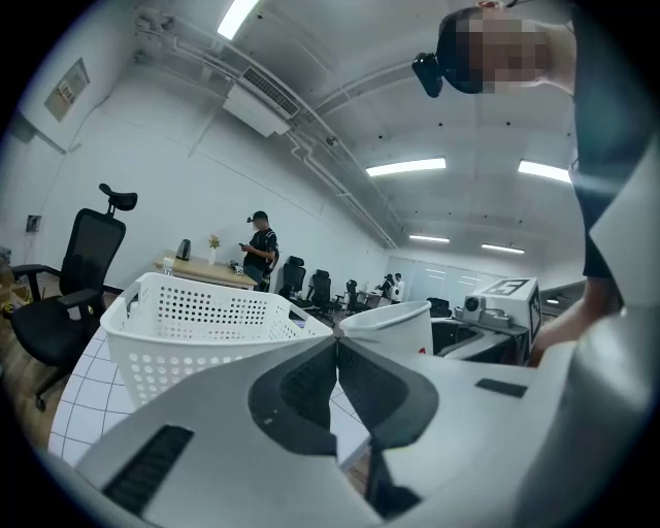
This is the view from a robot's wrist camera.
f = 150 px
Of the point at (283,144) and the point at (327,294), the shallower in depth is the point at (283,144).
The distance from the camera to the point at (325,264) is 3.8 metres.
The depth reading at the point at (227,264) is 2.0 metres.
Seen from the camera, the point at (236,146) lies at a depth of 1.9 metres.
